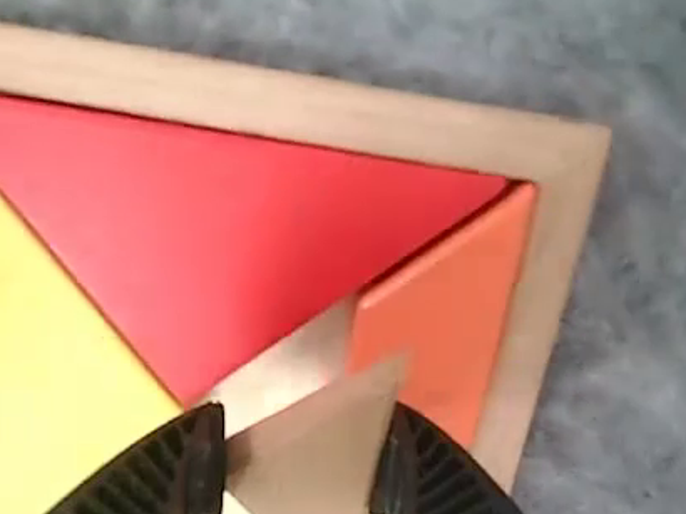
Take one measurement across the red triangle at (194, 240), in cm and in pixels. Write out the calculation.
Actual span ≈ 4.8 cm
Edges: (170, 391), (213, 130)
Span in the image = √((213 − 170)² + (391 − 130)²) = 265 px
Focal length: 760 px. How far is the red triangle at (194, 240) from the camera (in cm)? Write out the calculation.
Distance from the camera = focal length × actual span / span in the image = 760 × 4.8 / 265 = 13.8 cm
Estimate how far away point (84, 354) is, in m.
0.139
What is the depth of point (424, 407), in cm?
14.2
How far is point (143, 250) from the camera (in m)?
0.132
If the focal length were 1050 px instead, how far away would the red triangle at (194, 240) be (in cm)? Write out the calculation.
Distance from the camera = focal length × actual span / span in the image = 1050 × 4.8 / 265 = 19.0 cm
